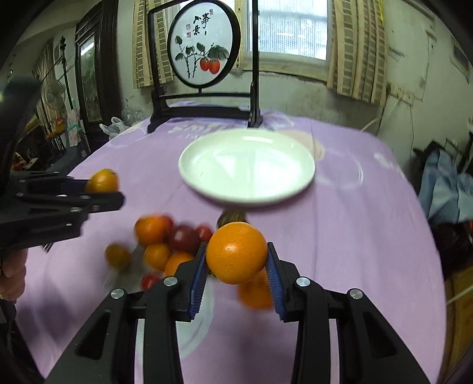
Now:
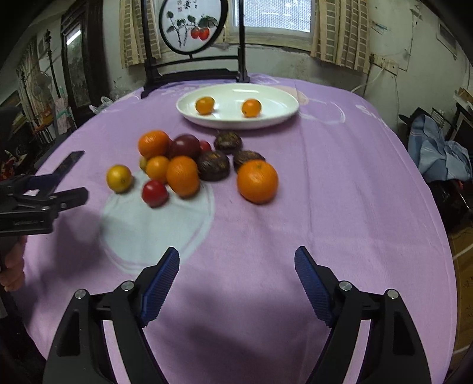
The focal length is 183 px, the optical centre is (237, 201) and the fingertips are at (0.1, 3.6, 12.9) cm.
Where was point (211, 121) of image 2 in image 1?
[216, 194]
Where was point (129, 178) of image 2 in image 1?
[127, 259]
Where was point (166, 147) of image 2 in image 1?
[165, 237]
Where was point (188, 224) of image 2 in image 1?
[186, 327]
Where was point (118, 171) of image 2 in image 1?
[116, 251]
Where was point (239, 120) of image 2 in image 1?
[246, 196]
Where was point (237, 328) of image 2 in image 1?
out of view
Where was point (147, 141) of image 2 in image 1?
[145, 230]
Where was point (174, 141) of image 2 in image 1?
[173, 230]
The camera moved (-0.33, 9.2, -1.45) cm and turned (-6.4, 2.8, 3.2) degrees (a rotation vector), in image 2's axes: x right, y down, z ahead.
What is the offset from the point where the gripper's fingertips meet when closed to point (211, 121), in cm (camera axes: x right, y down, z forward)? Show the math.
Same point in image 1: (216, 194)
Lens distortion: too large to triangulate
Depth by eye ≈ 26.7 cm
Right of the camera ≈ -4.1 cm
Down from the camera ≈ -12.6 cm
From the fingertips = (right, down, depth) − fingertips = (-4.1, -12.6, 26.7) − (0.1, 3.6, 12.9) = (-4.2, -16.2, 13.8) cm
If I closed now, would that point be between the fingertips? no
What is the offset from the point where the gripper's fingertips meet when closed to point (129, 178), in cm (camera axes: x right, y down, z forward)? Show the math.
Same point in image 1: (127, 259)
Lens distortion: too large to triangulate
Depth by eye ≈ 20.9 cm
Right of the camera ≈ -14.3 cm
Down from the camera ≈ -3.0 cm
From the fingertips = (right, down, depth) − fingertips = (-14.3, -3.0, 20.9) − (0.1, 3.6, 12.9) = (-14.4, -6.6, 8.0) cm
If I closed now, would that point be between the fingertips? no
